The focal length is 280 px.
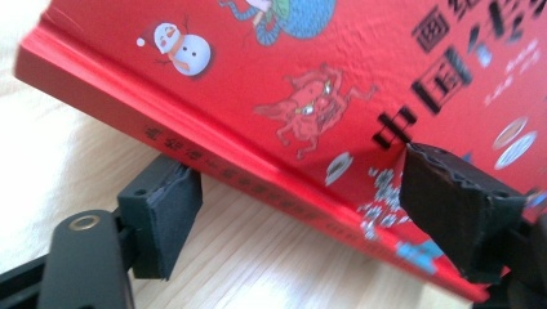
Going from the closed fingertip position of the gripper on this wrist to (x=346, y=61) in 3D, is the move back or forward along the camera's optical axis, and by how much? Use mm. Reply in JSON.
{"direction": "back", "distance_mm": 19}

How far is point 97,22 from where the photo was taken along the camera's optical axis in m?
0.071

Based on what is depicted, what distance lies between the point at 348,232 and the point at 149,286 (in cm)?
9.2

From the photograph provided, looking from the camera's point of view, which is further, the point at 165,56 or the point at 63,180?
the point at 63,180

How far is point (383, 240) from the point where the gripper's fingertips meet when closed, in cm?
5.7

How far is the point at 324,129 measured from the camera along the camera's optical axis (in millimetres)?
103

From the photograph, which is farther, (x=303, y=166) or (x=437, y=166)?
(x=303, y=166)

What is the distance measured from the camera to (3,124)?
0.377 ft

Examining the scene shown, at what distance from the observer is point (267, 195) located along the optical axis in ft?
0.344

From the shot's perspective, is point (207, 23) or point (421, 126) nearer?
point (207, 23)

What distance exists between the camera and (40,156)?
0.387 feet

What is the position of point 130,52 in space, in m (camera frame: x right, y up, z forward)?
(-0.041, 0.030, 0.080)

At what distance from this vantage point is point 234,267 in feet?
0.492

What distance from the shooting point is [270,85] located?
0.302ft

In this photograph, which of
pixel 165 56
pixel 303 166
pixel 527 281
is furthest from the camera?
pixel 303 166

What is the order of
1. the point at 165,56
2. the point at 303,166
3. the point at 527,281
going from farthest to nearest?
the point at 303,166 > the point at 165,56 > the point at 527,281

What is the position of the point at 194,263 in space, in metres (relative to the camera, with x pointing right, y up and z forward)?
(-0.039, -0.054, 0.139)

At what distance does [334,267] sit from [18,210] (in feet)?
0.567

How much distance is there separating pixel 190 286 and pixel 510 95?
0.164m

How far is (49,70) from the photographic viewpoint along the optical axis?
7.3 centimetres

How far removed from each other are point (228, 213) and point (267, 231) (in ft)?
0.091

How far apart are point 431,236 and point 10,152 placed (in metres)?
0.159

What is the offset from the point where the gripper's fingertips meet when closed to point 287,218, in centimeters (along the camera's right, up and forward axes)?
(-0.1, -4.0, 7.2)

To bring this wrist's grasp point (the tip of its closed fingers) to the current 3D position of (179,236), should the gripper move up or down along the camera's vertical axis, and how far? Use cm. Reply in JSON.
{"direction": "down", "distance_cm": 2.2}

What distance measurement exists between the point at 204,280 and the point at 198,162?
0.276 ft

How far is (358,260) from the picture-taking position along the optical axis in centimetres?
20.7

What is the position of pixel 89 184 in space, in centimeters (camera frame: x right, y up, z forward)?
(-8.2, -1.4, 12.5)
